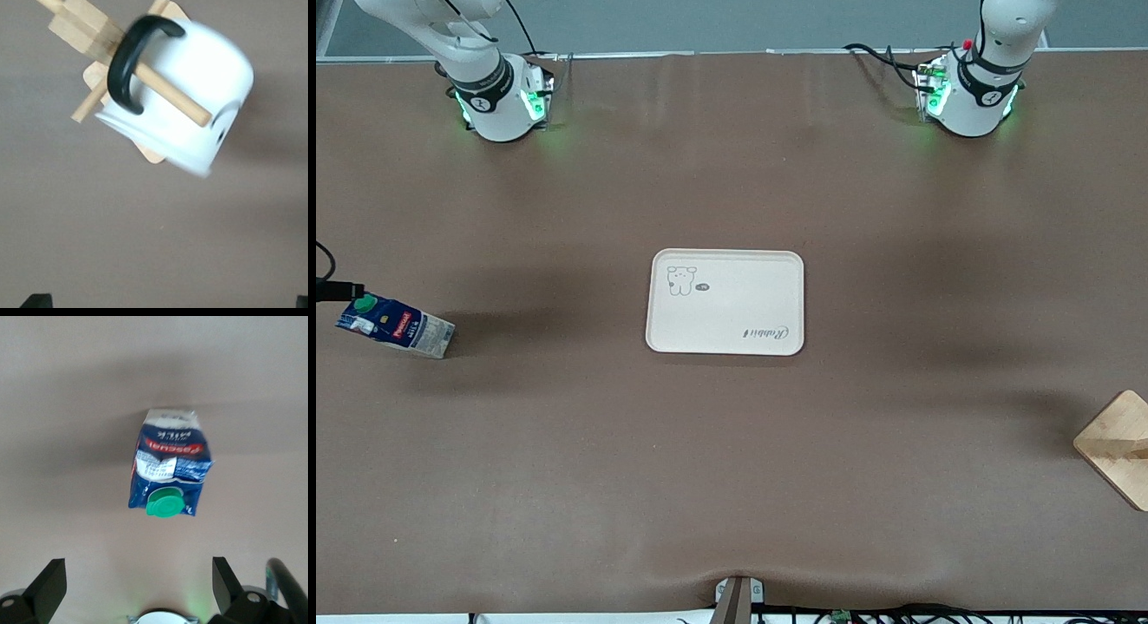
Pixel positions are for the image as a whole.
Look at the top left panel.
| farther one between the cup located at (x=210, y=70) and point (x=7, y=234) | Point (x=7, y=234). |
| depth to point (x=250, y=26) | 54 cm. |
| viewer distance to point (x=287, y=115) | 54 cm. |
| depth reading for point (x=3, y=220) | 62 cm. |
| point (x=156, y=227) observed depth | 58 cm. |
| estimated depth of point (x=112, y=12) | 57 cm. |
